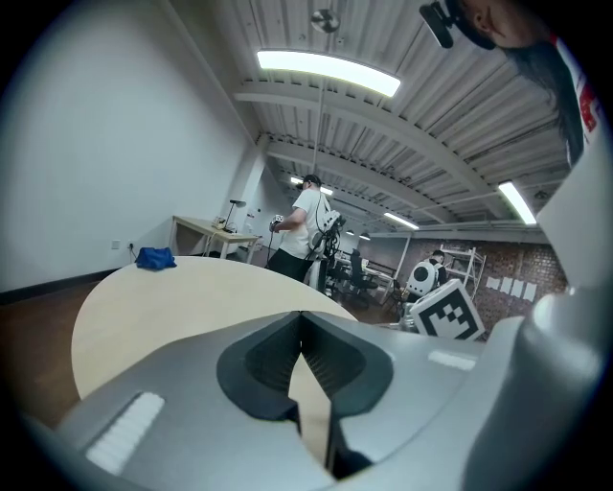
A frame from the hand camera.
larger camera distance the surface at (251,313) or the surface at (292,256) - The surface at (292,256)
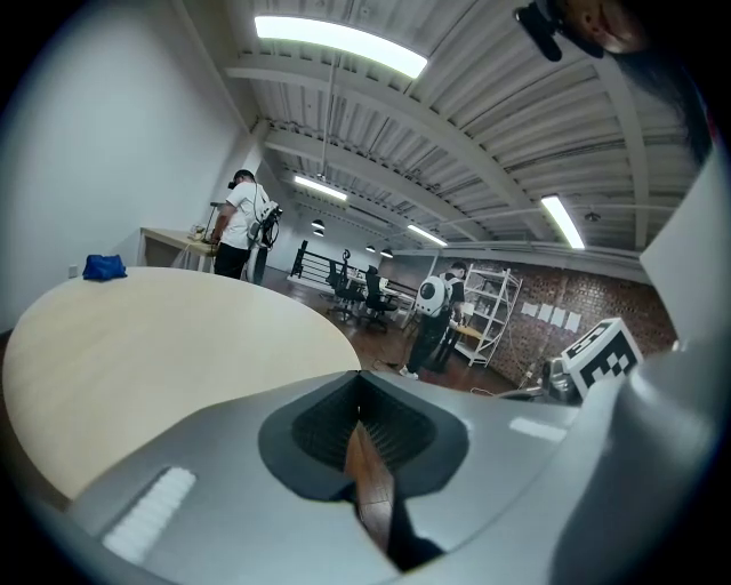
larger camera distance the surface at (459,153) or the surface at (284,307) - The surface at (459,153)
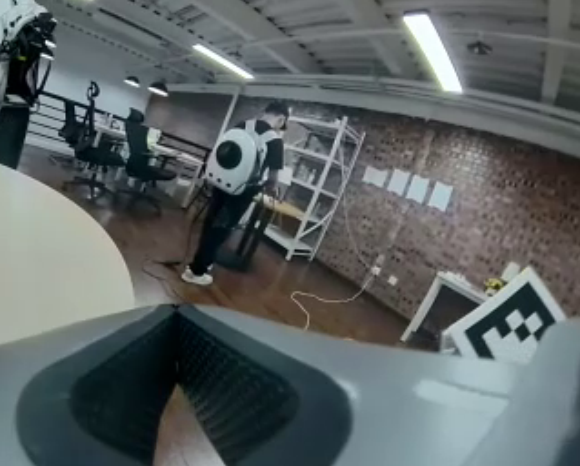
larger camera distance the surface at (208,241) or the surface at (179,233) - The surface at (179,233)
